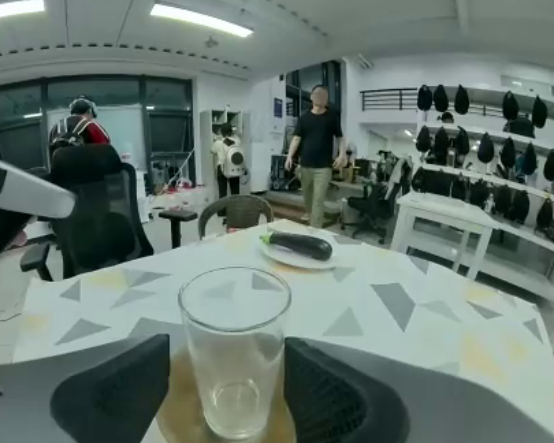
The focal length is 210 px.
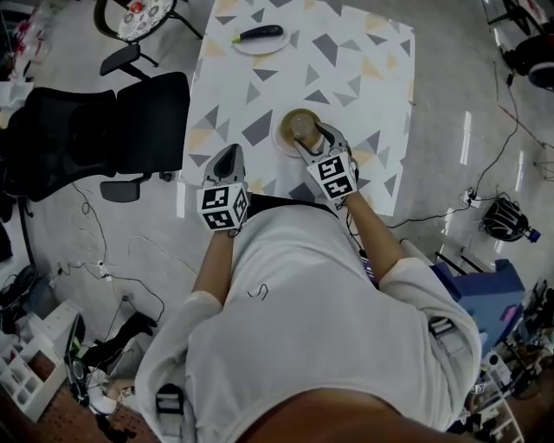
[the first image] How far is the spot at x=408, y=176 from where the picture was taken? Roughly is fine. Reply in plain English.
Looks like 233 centimetres.
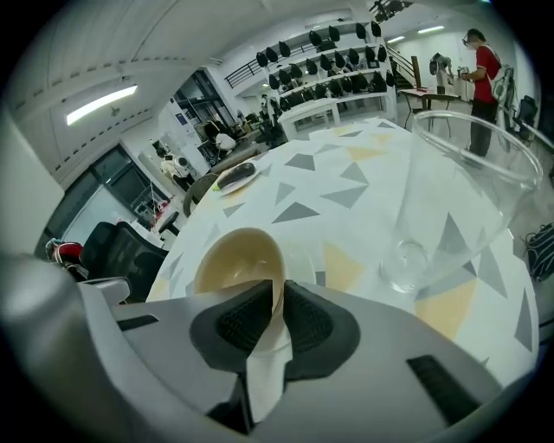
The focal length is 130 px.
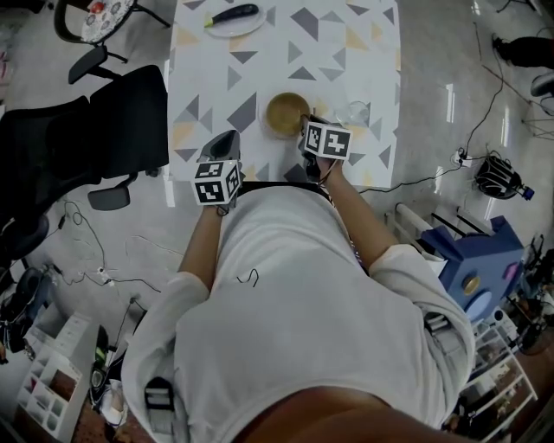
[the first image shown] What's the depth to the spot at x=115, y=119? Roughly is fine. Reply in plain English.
Looks like 268 centimetres.
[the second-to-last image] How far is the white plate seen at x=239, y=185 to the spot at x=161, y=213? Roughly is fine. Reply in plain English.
My estimate is 346 centimetres.
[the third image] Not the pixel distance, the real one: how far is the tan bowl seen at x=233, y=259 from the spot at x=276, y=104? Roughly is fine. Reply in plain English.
Straight line: 279 centimetres.
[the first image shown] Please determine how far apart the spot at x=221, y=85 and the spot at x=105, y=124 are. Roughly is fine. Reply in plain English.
My estimate is 227 centimetres.
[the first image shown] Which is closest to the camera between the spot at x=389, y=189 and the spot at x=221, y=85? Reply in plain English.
The spot at x=389, y=189, it seems.
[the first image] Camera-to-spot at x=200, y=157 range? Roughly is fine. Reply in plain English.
364 centimetres.
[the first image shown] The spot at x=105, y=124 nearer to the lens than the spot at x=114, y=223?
No.
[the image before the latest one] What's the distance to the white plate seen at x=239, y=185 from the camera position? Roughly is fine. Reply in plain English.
Estimated at 38 centimetres.
